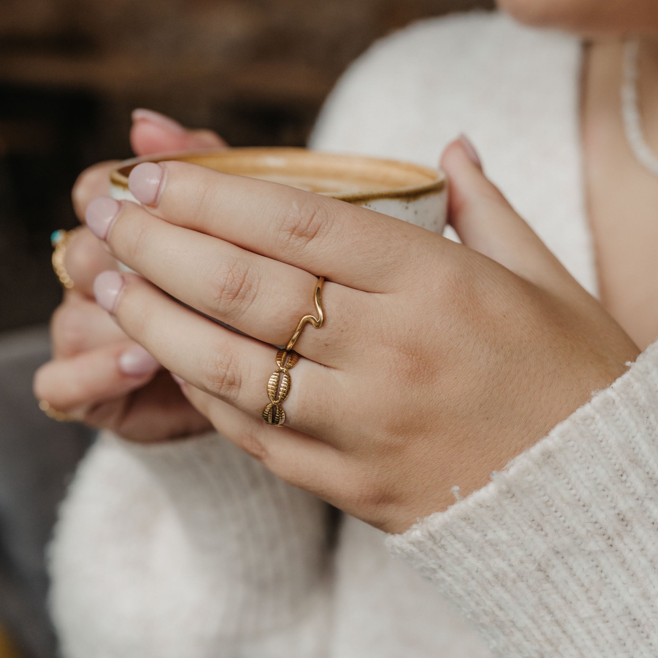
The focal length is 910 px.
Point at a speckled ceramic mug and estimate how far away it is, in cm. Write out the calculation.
Position in the image: (323, 179)
Opposite edges: (120, 163), (444, 192)
Span in the image = sqrt((444 - 120)^2 + (192 - 163)^2) = 325 px
Physical span ≈ 10.2 cm
Depth = focal length * physical span / span in the image = 910 * 10.2 / 325 = 28.6 cm
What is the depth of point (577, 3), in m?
0.309
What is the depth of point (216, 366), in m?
0.234
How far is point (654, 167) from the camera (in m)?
0.362
